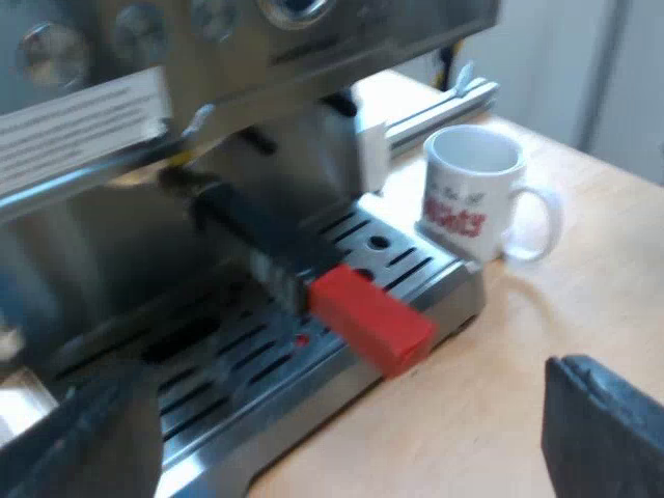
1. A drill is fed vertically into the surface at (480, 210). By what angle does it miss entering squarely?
90°
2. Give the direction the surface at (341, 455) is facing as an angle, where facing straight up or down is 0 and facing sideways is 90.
0°
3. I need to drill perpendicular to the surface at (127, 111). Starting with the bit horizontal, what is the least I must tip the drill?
1°
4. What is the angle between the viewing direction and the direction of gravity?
51°
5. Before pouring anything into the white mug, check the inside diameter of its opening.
76mm
